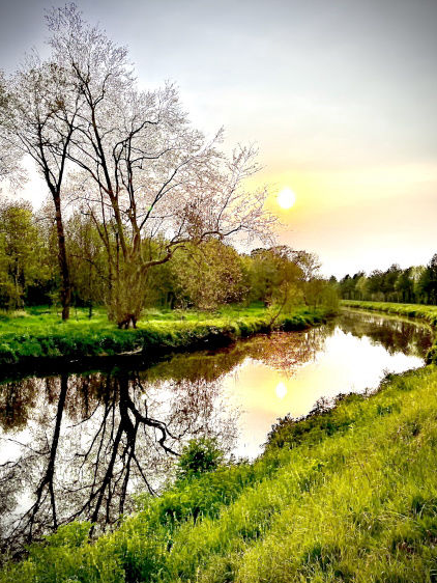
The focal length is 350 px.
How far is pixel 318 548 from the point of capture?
315 cm

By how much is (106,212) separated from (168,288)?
18.7 metres

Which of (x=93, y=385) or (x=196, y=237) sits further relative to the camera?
(x=196, y=237)

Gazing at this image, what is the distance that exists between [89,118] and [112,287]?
32.9ft

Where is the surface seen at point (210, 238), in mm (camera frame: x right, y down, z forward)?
(-413, -2813, 18367)

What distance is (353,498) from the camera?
3839mm

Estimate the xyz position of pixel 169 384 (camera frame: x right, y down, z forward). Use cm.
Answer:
(-199, 374, 1394)

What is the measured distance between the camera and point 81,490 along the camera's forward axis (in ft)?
20.5

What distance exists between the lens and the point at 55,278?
117ft

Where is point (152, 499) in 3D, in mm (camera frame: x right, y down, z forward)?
(-1090, 3439, 5701)

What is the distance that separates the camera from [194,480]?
6145 millimetres

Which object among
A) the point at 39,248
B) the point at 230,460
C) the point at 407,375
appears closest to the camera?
the point at 230,460

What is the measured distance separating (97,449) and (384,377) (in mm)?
11733

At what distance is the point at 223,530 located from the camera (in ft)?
13.5

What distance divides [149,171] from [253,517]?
19.8 m

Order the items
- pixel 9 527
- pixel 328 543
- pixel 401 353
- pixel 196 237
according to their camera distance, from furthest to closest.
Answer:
pixel 401 353 > pixel 196 237 > pixel 9 527 > pixel 328 543

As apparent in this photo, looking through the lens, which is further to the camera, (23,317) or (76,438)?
(23,317)

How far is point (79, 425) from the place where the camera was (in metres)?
9.39

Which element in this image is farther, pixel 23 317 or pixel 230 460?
pixel 23 317

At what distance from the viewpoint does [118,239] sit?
23482mm

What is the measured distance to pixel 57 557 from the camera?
3.84 m

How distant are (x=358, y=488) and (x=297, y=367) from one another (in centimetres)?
1422

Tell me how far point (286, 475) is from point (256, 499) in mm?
708
